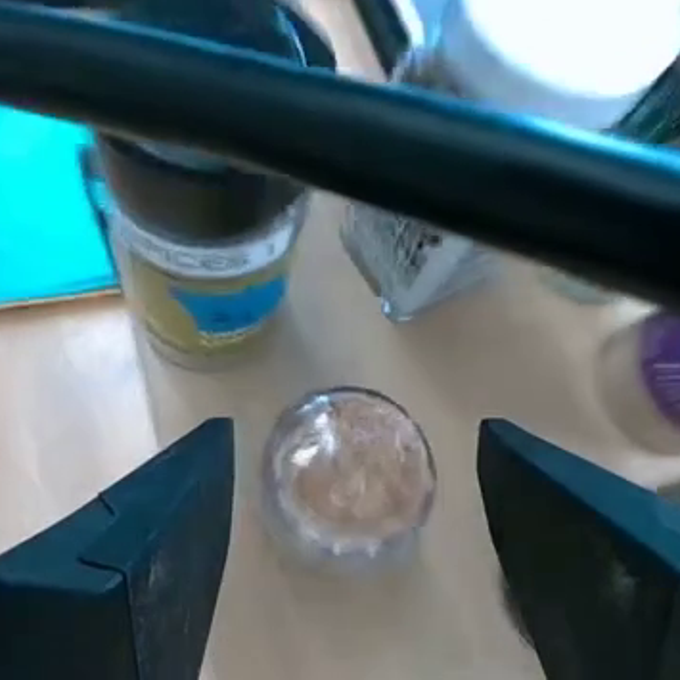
1. Is the target, the black-lidded jar near [204, 242], left or right of where the fingers are?
Going by the photo, left.
2. What is the remaining forward travel for the fingers to reach the black-lidded jar near [204, 242] (inches)?
Roughly 0.7 inches ahead of the tips.
